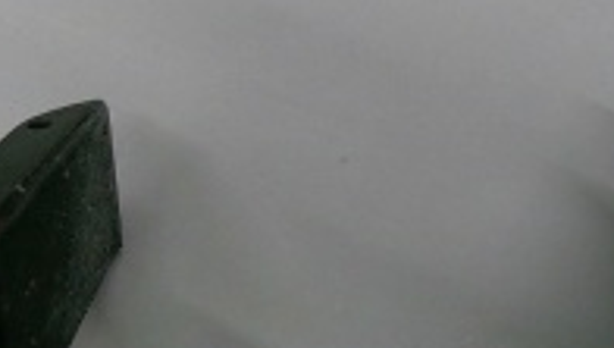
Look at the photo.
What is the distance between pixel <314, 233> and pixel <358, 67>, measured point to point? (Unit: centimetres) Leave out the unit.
2.9
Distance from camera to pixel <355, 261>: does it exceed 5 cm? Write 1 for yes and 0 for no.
1
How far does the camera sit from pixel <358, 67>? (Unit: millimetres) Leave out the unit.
113
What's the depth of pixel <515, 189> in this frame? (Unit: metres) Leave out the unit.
0.105
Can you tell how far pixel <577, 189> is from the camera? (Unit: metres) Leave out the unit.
0.105
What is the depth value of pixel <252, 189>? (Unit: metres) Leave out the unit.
0.105
